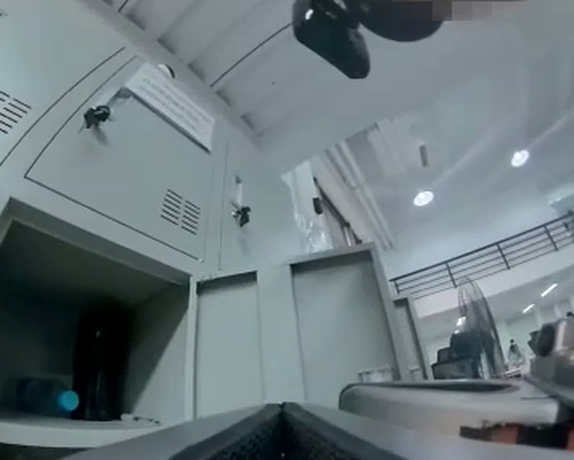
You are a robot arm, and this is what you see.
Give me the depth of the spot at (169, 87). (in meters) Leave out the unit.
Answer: 0.495
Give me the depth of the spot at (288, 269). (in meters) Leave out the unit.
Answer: 0.301
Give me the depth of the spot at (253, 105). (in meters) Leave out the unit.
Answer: 1.654
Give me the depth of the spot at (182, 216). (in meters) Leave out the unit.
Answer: 0.366
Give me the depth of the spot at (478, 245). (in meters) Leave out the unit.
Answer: 4.862
